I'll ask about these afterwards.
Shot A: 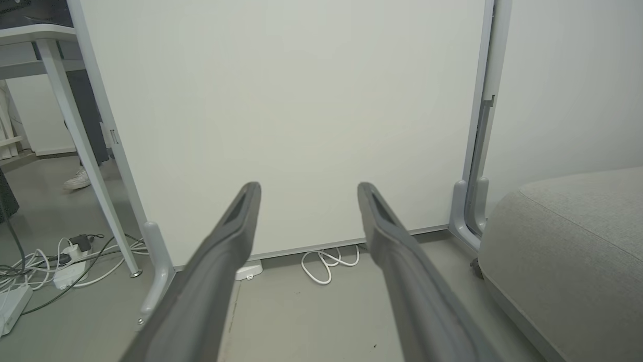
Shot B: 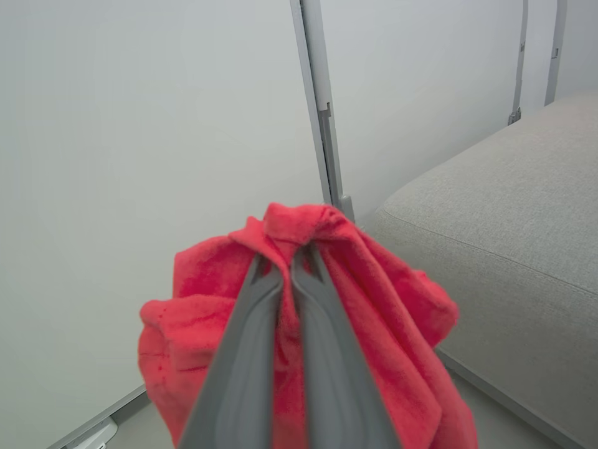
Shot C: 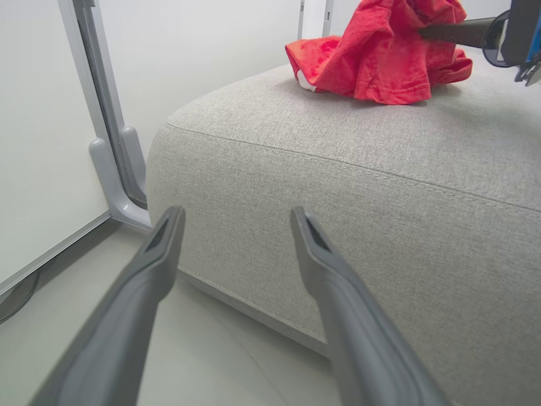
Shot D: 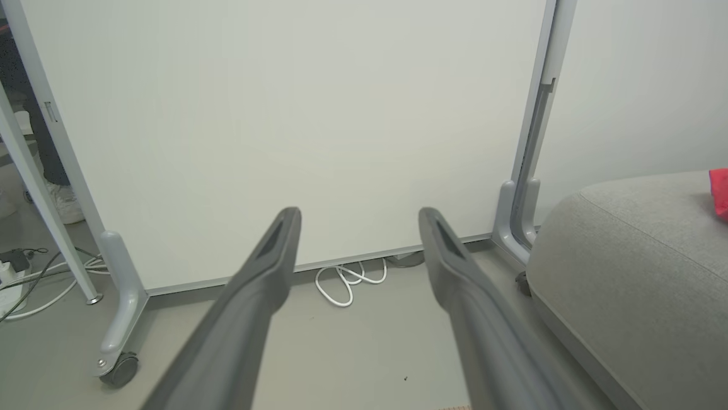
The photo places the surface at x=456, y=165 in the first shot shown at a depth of 80 centimetres.
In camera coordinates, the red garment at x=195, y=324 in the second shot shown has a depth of 10 centimetres.
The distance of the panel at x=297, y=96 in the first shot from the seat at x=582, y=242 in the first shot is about 63 centimetres.
